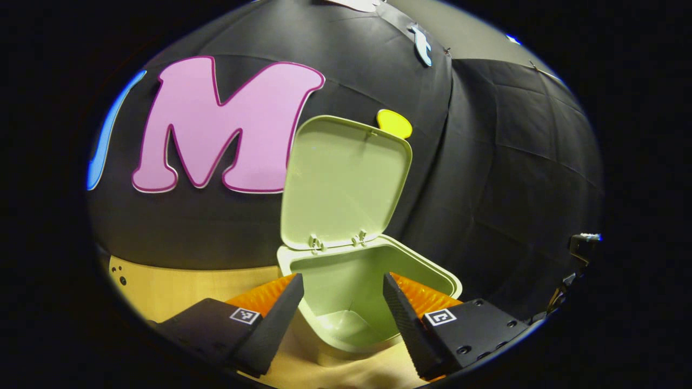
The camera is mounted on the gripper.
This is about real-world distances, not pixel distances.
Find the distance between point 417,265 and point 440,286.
The 3D distance between point 417,265 and point 440,286 comes to 5.9 cm.
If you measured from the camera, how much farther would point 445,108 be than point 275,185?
The camera's distance to point 445,108 is greater than its distance to point 275,185 by 28.0 cm.
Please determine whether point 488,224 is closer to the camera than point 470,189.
Yes.
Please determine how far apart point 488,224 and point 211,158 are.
Point 488,224 and point 211,158 are 89.1 cm apart.
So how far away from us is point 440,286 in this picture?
Point 440,286 is at a depth of 20.5 cm.
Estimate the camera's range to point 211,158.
From the lens, point 211,158 is about 22.6 cm away.
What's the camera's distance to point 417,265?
Looking through the camera, point 417,265 is about 24.8 cm away.
